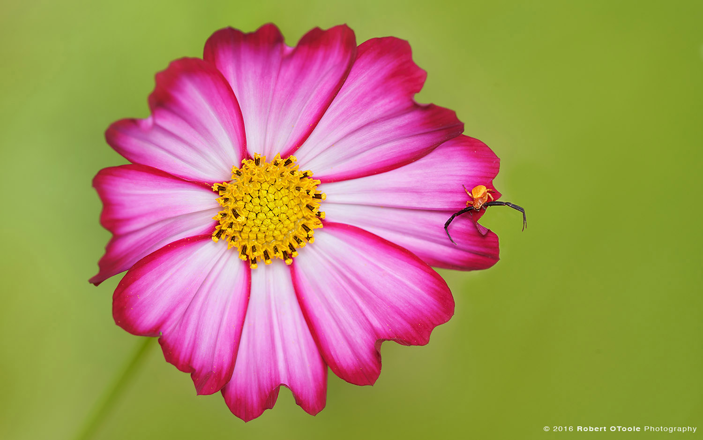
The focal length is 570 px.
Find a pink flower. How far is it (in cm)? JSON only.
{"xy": [285, 208], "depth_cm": 9.4}
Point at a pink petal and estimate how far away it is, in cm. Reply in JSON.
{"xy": [424, 178], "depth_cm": 9.2}
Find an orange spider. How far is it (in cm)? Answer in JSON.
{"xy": [482, 202], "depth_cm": 8.8}
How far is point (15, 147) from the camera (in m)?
0.11
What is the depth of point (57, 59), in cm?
10.7
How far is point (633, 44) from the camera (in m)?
0.12
